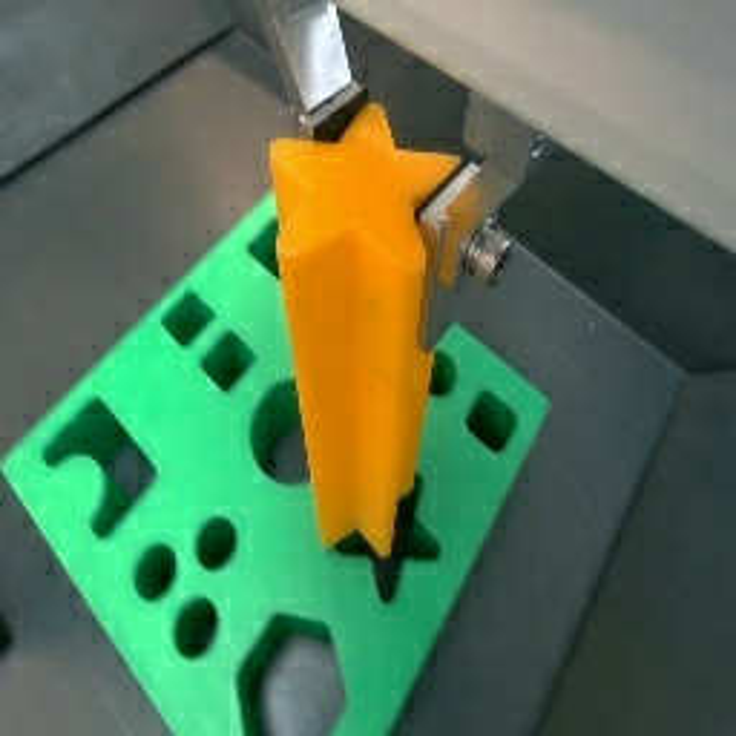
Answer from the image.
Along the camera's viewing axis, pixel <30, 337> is three hundred thirty-six millimetres out.
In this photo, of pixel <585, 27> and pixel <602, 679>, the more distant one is pixel <602, 679>.
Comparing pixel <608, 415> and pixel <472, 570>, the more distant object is pixel <608, 415>.
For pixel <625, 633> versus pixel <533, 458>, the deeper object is pixel <533, 458>.
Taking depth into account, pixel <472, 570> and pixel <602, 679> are seventy-eight millimetres apart.
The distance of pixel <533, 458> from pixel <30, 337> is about three hundred seventy-six millimetres.
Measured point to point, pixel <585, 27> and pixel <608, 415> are three hundred six millimetres apart.
